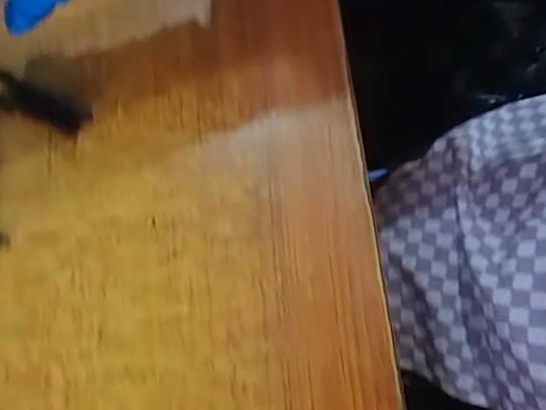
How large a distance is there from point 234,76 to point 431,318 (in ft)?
0.701

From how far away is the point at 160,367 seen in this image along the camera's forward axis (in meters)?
0.287

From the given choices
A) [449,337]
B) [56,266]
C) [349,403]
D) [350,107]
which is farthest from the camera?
[449,337]

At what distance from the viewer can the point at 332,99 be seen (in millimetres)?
345

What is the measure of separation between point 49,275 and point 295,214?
0.146 metres

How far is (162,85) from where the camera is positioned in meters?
0.352

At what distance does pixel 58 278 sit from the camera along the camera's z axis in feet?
0.998

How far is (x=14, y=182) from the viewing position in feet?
1.069

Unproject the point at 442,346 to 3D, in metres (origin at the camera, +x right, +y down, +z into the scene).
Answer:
(0.120, 0.101, 0.380)

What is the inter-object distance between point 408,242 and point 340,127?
11.2cm

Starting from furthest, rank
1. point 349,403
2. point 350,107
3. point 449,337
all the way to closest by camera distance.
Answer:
point 449,337, point 350,107, point 349,403

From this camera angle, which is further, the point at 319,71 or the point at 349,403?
the point at 319,71

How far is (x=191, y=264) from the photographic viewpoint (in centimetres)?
30.9

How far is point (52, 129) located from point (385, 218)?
243 millimetres

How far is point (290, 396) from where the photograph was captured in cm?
28.1

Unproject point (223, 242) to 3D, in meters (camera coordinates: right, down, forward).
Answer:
(-0.029, 0.022, 0.314)

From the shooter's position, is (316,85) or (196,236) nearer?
(196,236)

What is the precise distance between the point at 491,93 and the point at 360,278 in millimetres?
658

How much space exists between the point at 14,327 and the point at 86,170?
10.0 centimetres

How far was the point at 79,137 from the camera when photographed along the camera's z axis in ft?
1.102

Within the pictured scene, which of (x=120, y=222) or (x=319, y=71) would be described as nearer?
(x=120, y=222)

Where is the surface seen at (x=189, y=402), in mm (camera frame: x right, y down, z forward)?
(-45, 105, 279)

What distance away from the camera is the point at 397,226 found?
0.410 m
